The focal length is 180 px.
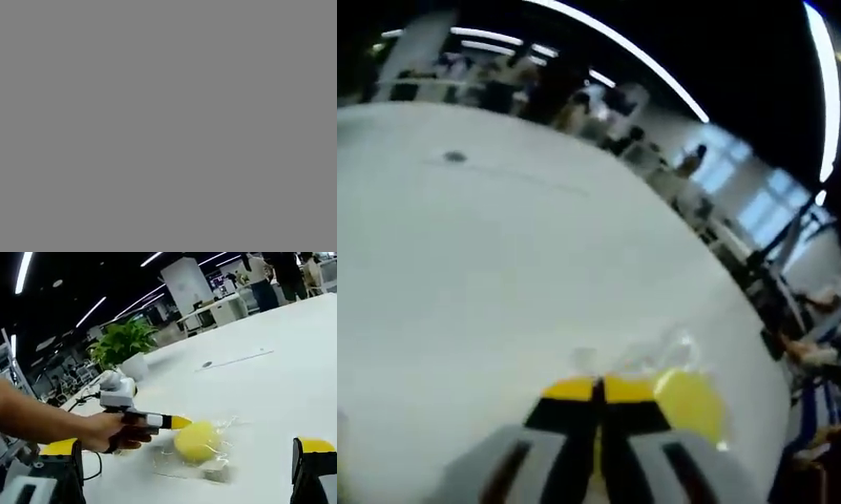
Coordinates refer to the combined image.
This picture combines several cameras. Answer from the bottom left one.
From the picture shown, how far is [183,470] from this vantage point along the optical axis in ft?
0.924

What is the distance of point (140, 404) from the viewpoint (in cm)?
63.7

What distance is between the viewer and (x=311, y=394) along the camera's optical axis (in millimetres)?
251

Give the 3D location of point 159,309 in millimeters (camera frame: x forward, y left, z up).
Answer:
(5412, 328, 2181)

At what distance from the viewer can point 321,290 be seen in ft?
4.626

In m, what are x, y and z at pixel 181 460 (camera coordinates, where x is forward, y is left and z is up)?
(0.306, -0.022, -0.155)

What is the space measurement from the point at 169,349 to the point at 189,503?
1125 millimetres

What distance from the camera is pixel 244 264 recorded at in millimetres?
2039

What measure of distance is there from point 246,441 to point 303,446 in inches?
8.12

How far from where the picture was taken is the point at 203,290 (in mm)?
4817

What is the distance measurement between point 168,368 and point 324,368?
2.192ft

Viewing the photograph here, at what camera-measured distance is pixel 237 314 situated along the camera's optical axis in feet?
9.356

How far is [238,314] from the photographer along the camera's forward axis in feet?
9.449

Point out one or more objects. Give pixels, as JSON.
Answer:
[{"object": "clear plastic sheet", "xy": [213, 466]}]

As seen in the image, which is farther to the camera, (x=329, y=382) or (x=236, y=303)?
(x=236, y=303)

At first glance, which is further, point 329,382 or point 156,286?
point 156,286

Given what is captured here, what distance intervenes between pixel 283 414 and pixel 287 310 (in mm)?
743

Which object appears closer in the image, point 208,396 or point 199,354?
point 208,396
